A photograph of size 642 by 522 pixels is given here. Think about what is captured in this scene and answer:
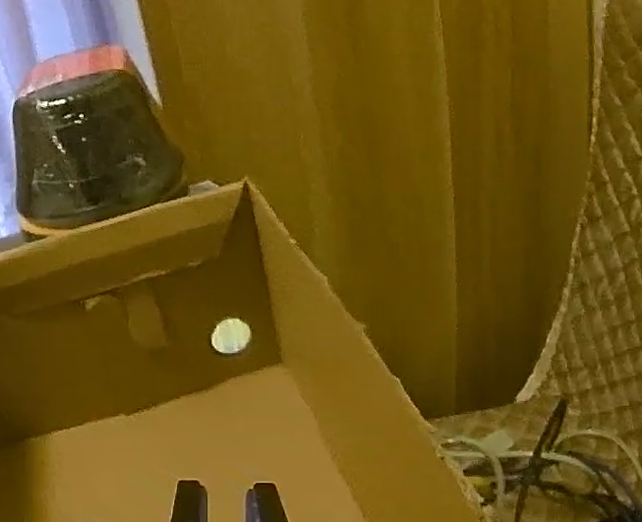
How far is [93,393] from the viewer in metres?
0.430

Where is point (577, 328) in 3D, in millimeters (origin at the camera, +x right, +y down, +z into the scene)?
(302, 74, 828)

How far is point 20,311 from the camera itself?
390 mm

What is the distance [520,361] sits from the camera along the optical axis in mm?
1004

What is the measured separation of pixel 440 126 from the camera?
801 millimetres

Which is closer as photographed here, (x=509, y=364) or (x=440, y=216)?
(x=440, y=216)

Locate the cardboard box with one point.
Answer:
(323, 333)

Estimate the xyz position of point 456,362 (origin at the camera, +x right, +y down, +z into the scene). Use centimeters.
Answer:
(18.2, 13.2, 96.8)

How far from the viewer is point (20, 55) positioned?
4.373ft

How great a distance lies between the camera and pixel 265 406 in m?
0.440

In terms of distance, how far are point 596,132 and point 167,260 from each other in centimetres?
52.1

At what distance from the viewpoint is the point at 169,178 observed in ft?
1.686

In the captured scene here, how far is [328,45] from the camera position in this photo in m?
0.719

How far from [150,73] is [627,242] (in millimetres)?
508

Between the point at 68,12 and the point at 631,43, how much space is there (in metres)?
1.066

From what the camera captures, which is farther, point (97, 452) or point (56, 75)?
point (56, 75)

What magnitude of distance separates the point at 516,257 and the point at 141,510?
26.03 inches

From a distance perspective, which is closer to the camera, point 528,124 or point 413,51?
point 413,51
